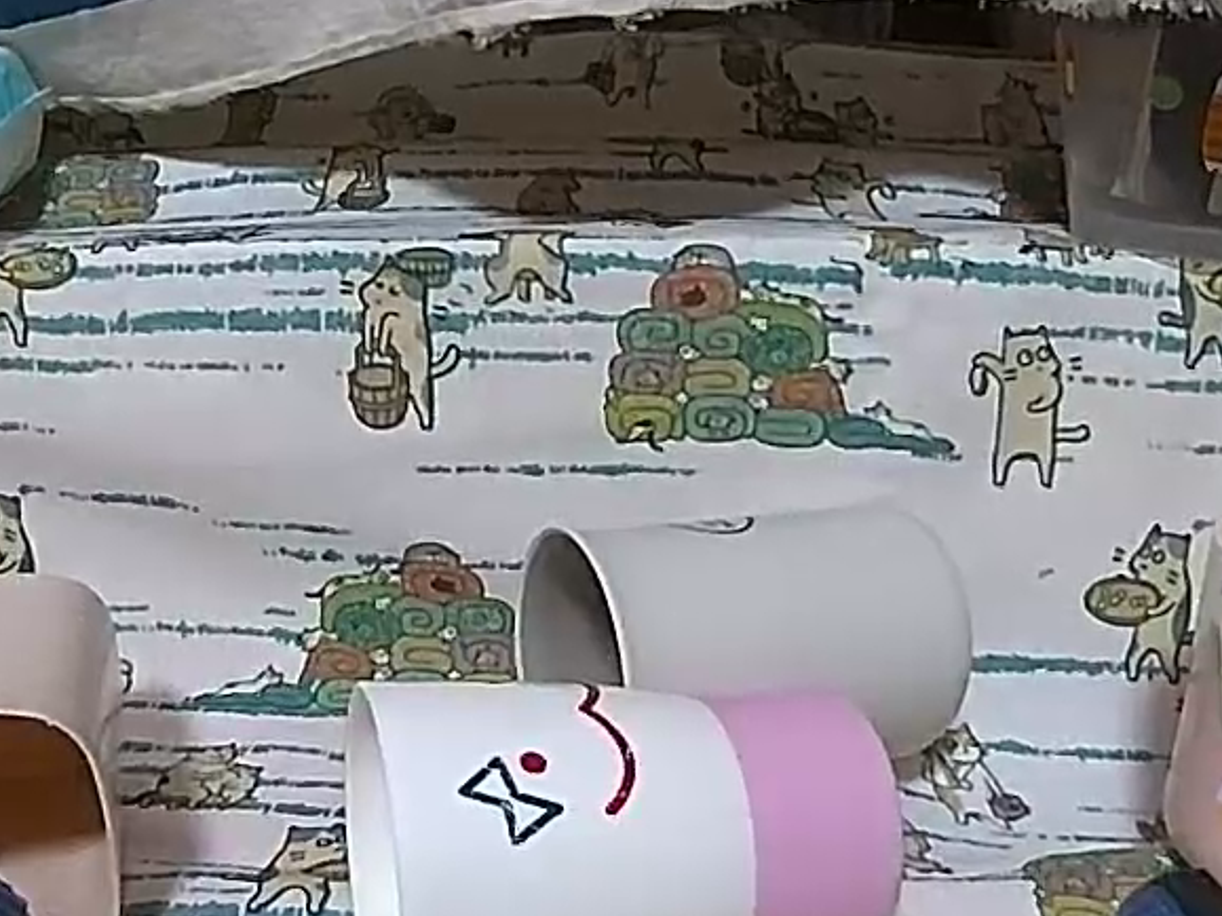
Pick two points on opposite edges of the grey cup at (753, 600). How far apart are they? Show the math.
Physical span ≈ 12.8 cm
Edge pixels: (526, 553), (970, 646)
Span in the image = sqrt((970 - 526)^2 + (646 - 553)^2) = 454 px
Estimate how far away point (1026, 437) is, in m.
0.399
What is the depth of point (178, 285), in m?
0.391
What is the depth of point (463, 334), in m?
0.396
